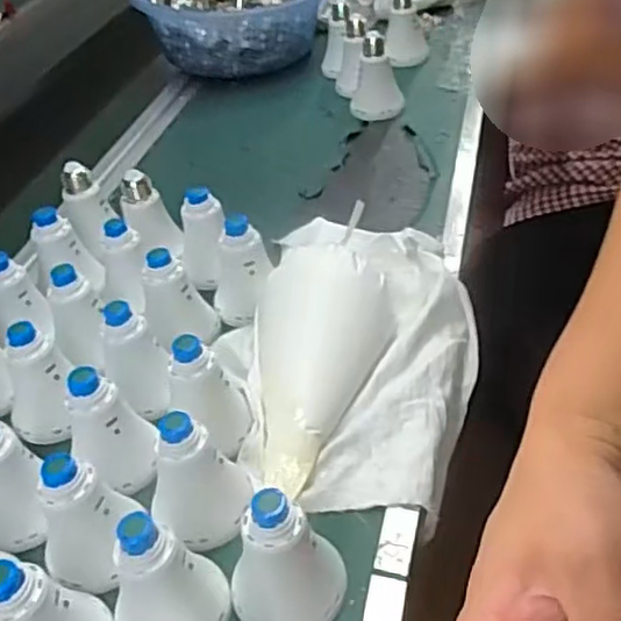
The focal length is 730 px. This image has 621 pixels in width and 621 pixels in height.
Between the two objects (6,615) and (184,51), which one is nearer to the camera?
(6,615)

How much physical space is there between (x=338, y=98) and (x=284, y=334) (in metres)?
0.482

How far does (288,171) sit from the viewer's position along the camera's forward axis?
800mm

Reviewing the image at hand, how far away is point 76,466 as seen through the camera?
410mm

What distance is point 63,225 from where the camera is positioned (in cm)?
63.7

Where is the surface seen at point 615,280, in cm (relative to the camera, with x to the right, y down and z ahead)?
(13.0, -1.3, 30.9)

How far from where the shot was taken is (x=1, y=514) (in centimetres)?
46.0

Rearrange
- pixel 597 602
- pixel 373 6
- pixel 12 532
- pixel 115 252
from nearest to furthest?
pixel 597 602 < pixel 12 532 < pixel 115 252 < pixel 373 6

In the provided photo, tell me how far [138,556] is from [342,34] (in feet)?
2.445

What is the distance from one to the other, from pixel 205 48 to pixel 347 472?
0.689m

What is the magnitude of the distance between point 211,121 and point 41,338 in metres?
0.489

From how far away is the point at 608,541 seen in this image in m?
0.240

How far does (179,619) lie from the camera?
379 millimetres

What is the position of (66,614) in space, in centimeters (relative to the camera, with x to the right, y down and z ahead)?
(-12.7, 15.8, 37.7)

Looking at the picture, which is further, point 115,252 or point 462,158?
point 462,158

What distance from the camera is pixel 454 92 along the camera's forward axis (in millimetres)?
884

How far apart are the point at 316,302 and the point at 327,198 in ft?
0.773

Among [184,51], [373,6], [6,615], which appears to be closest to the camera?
[6,615]

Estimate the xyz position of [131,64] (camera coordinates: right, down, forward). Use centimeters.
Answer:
(-26.9, -37.1, 110.6)

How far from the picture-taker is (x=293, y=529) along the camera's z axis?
14.62 inches

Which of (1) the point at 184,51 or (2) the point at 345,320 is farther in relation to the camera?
(1) the point at 184,51

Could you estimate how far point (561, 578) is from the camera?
9.54 inches

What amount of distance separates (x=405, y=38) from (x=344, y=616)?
781 millimetres
